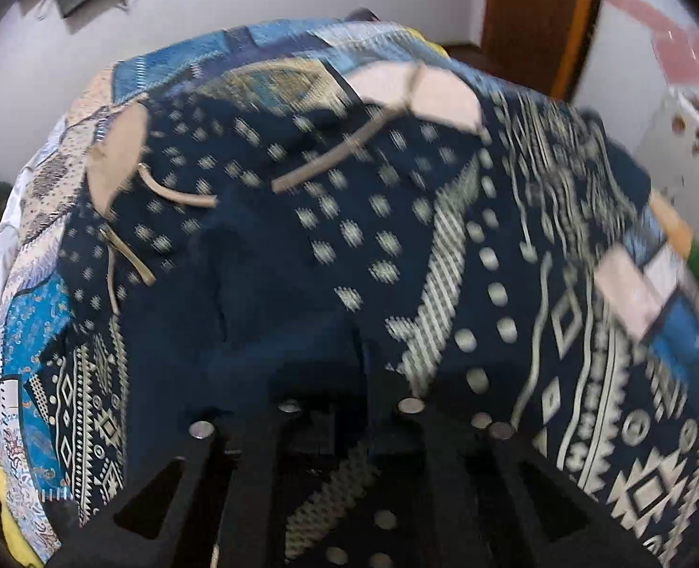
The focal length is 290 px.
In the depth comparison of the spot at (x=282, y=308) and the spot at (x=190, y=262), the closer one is the spot at (x=282, y=308).
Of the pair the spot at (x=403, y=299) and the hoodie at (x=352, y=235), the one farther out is the hoodie at (x=352, y=235).
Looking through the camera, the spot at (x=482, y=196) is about 147 mm away.
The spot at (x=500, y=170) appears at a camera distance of 149 mm.
